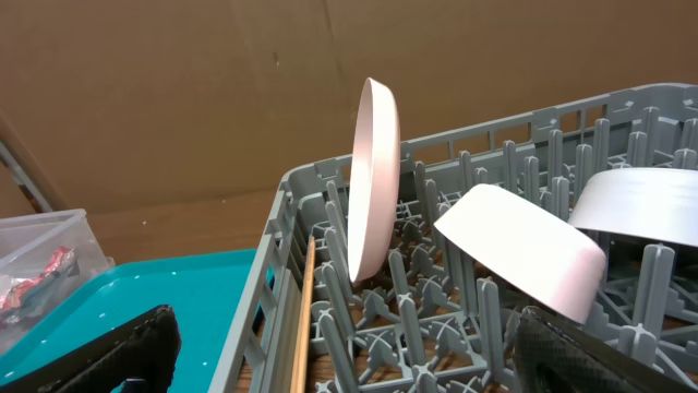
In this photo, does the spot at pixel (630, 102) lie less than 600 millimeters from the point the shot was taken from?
yes
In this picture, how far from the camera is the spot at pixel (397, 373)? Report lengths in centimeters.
The camera is 27.8 centimeters from the spot at pixel (397, 373).
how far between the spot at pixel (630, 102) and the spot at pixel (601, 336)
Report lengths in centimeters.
Best guess: 32.6 centimeters.
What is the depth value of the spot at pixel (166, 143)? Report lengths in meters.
The depth is 0.708 meters.
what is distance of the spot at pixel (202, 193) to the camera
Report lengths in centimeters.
I'd say 74.6 centimeters.
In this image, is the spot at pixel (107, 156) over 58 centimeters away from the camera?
yes
